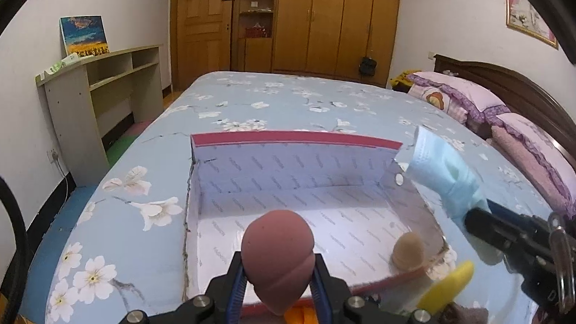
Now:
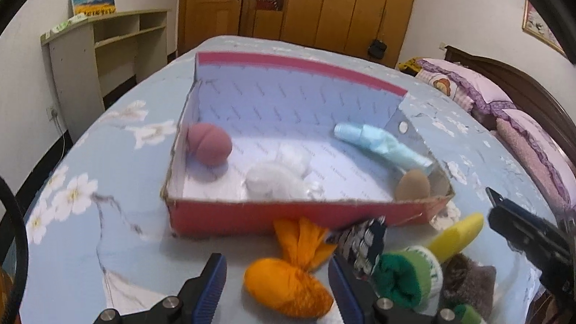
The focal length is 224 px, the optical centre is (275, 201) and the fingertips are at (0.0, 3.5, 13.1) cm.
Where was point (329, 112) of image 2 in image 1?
[327, 175]
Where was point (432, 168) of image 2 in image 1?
[427, 224]
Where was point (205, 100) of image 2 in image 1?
[205, 177]
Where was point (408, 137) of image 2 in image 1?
[404, 190]
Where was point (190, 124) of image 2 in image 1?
[195, 208]
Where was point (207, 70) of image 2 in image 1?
[204, 151]
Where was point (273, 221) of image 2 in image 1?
[281, 313]
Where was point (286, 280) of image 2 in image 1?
out of view
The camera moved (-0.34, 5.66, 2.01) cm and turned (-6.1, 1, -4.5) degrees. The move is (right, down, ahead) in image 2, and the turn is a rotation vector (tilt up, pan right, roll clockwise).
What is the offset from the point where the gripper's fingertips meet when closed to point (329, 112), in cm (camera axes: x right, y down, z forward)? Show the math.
Same point in image 1: (327, 175)
Lens distortion: too large to triangulate
Depth ≈ 28.0 cm
Right of the camera ≈ 7.3 cm
Down from the camera ≈ -12.0 cm
Offset = (right, down, depth) − fingertips = (7.3, -12.0, 28.0) − (0.0, 3.5, 13.1) = (7.3, -15.5, 14.9) cm
Would closing now pinch that exact spot? no
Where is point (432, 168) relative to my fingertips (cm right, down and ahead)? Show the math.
Same point in image 1: (427, 224)
Lens distortion: too large to triangulate
Depth ≈ 22.7 cm
Right of the camera ≈ 19.4 cm
Down from the camera ≈ -4.1 cm
Offset = (right, down, depth) − fingertips = (19.4, -4.1, 22.7) − (0.0, 3.5, 13.1) = (19.4, -7.6, 9.6) cm
Would closing now pinch that exact spot? no
